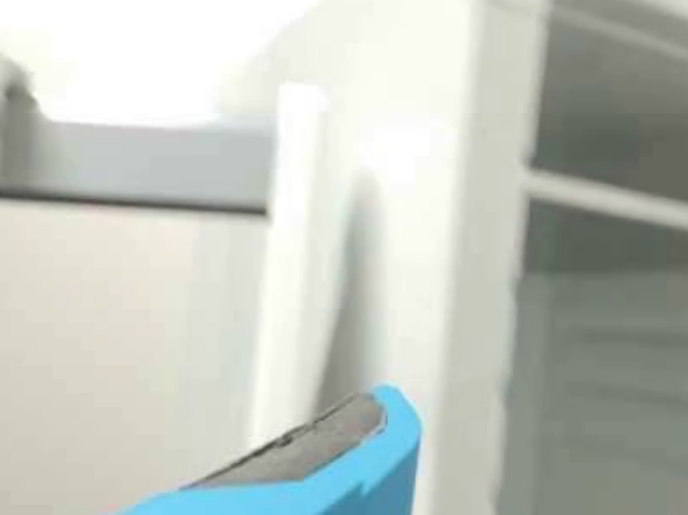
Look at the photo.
The nearer to the camera, of point (341, 390) and point (634, 297), is point (341, 390).
The camera sees point (217, 182) at a depth of 34.6 cm.
The segment joining point (217, 182) and point (234, 339) has a length of 18.3 cm.
The actual distance between point (634, 297) and point (341, 390) is close to 31.7 cm.
